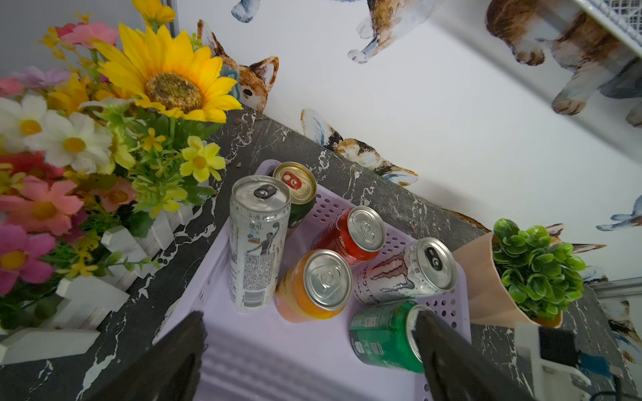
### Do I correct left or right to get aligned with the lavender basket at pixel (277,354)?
Left, no doubt.

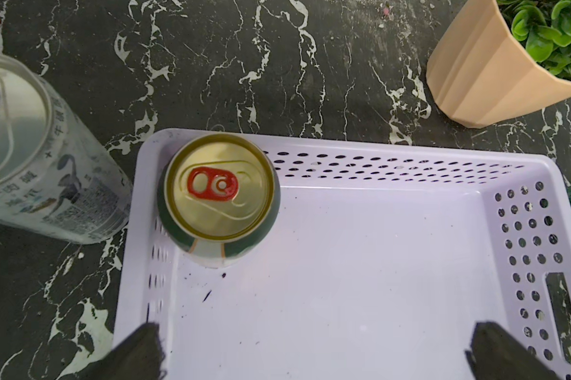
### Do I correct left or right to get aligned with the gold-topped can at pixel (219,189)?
Left, no doubt.

